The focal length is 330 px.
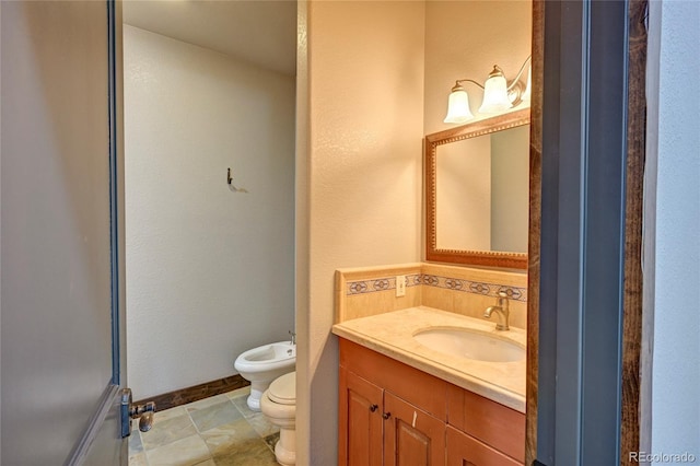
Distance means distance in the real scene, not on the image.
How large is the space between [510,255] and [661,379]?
1192 mm

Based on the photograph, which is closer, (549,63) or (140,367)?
(549,63)

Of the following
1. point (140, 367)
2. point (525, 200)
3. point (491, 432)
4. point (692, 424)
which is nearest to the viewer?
point (692, 424)

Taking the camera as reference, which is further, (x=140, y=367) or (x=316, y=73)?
(x=140, y=367)

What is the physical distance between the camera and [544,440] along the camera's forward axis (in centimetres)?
44

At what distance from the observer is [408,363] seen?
1153 mm

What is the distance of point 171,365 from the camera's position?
241 centimetres

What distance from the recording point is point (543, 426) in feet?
1.46

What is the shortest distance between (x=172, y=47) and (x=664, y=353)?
297cm

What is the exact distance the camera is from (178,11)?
211 cm

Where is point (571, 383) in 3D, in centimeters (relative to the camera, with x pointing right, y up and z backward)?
(27, -18, -41)

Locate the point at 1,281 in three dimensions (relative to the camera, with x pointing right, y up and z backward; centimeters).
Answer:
(-34, -5, -32)

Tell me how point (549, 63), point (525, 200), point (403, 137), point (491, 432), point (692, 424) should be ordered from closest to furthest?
point (692, 424) → point (549, 63) → point (491, 432) → point (525, 200) → point (403, 137)

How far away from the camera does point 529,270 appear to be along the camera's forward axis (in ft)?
1.57

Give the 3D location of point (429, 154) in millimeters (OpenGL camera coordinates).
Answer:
(427, 421, -1804)

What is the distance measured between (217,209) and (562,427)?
2581 millimetres

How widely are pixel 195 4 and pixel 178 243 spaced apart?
1.55m

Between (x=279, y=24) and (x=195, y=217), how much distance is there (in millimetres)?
1484

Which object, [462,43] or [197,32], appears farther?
[197,32]

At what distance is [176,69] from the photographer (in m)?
2.42

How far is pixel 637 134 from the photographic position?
37cm

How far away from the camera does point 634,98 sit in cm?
37

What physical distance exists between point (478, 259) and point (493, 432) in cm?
81
